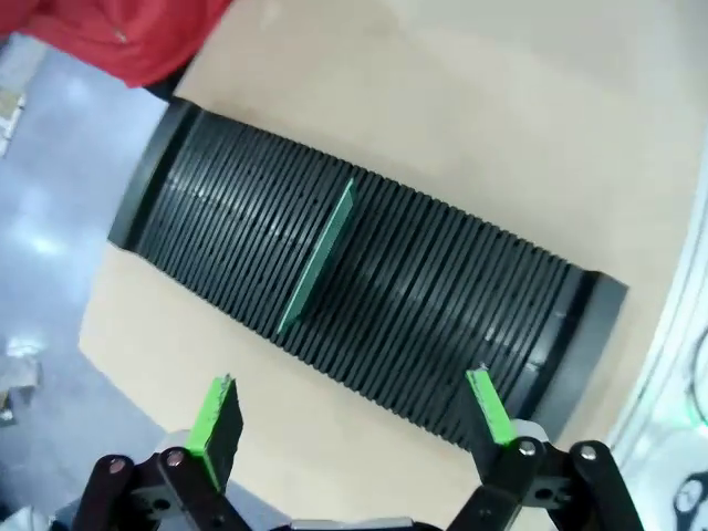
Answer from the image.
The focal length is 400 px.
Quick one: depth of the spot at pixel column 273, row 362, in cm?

around 36.8 centimeters

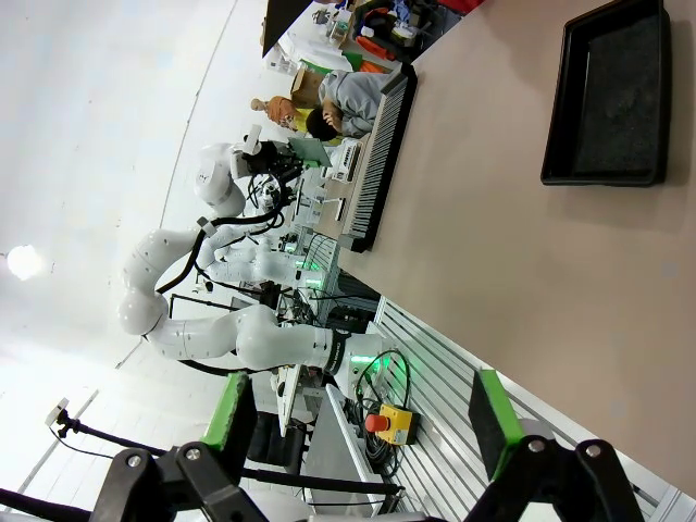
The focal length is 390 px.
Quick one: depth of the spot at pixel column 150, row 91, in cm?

around 426.7 centimeters

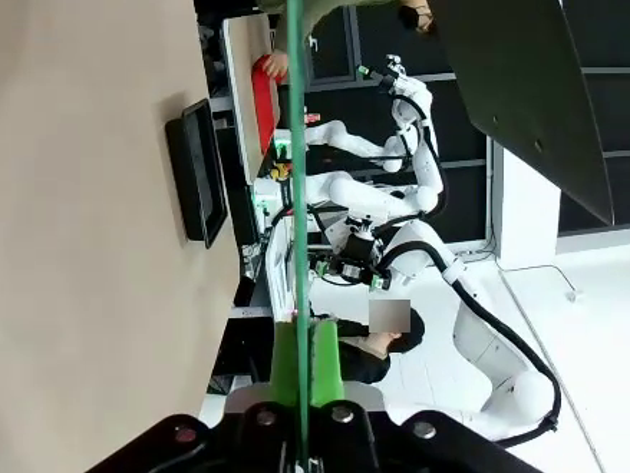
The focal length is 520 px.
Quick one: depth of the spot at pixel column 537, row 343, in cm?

around 393.5 centimeters

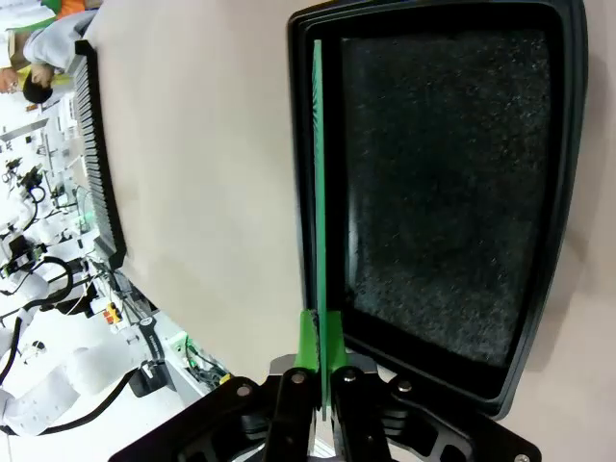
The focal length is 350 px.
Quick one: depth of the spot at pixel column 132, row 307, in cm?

around 195.2 centimeters

